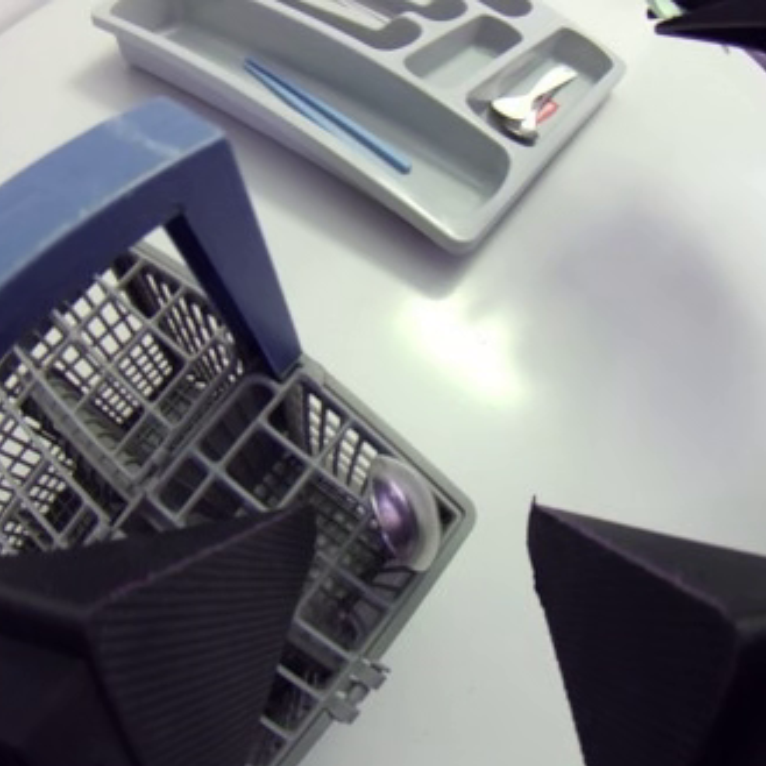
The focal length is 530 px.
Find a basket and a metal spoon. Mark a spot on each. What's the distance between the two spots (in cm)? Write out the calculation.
Basket: pixel (54, 396), depth ≈ 12.5 cm
Metal spoon: pixel (396, 508), depth ≈ 11.4 cm
Offset across the image ≈ 10.3 cm
Depth offset = 12.5 − 11.4 = 1.1 cm
Total distance = √(offset across the image² + depth offset²) = √(10.3² + 1.1²) = 10.4 cm
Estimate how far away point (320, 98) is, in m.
0.335
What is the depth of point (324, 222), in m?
0.302
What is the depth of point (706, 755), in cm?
4.2
